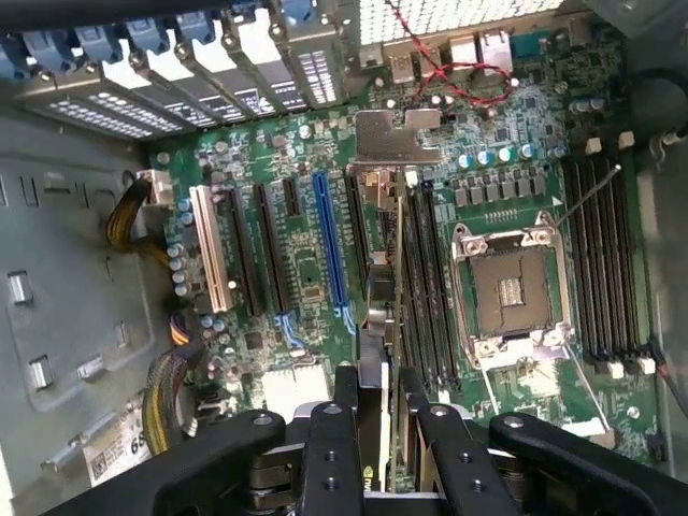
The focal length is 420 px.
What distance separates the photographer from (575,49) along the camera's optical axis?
268 mm

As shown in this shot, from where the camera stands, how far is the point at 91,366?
0.217 meters

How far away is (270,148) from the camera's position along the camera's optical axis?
0.943ft

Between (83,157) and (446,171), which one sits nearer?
(83,157)

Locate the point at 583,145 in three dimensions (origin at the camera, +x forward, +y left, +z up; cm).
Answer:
(26.9, -15.4, 7.5)

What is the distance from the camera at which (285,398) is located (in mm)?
300

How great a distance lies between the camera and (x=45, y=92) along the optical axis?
0.593ft

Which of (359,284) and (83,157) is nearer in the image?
(83,157)

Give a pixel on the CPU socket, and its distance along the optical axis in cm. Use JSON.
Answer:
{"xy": [510, 285], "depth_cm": 28.5}

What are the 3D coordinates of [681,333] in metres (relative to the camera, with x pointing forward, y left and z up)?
(0.259, -0.210, -0.044)

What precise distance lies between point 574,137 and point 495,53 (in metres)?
0.078

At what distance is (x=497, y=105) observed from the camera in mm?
275

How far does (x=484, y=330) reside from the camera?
0.944 feet

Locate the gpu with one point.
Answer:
(389, 289)

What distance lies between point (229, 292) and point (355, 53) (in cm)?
17.3

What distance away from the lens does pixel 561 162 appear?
0.276 meters

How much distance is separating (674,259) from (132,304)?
1.098 feet

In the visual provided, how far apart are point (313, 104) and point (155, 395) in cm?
19.6

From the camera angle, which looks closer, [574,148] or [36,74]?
[36,74]
